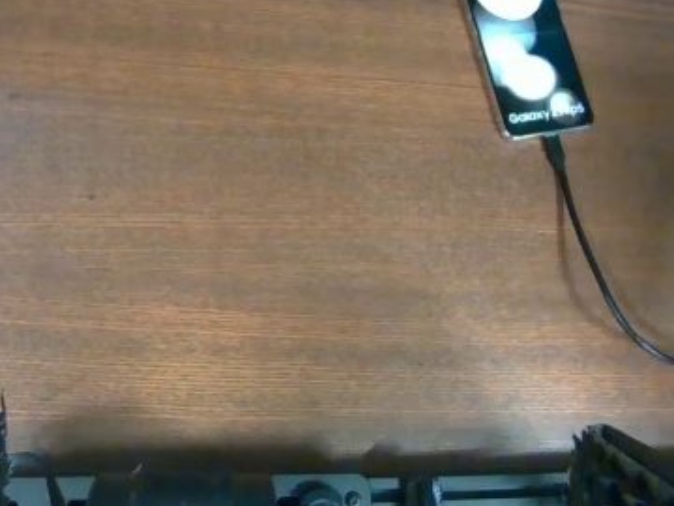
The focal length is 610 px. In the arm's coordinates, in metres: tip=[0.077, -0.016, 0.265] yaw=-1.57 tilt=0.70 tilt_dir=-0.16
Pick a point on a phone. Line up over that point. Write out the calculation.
Phone: pixel (538, 100)
Going straight down, the gripper lands at: (235, 400)
Error right in the picture ≈ 0.209 m
Error up in the picture ≈ 0.209 m
Picture right, in the arm's axes = (cos(yaw), sin(yaw)) = (cos(-1.57), sin(-1.57)) = (0.001, -1.000)
Picture up, in the arm's axes = (-sin(yaw), cos(yaw)) = (1.000, 0.001)
Move = error right × picture right + error up × picture up = 0.209 × (0.001, -1.000) + 0.209 × (1.000, 0.001) = (0.209, -0.209) m
Target = tip + move = (0.077, -0.016) + (0.209, -0.209) = (0.286, -0.225) m
Length of the move = √(0.209² + (-0.209)²) = 0.296 m
Lined up to begin with (within 0.02 m)? 0.296 ≥ 0.02, so no
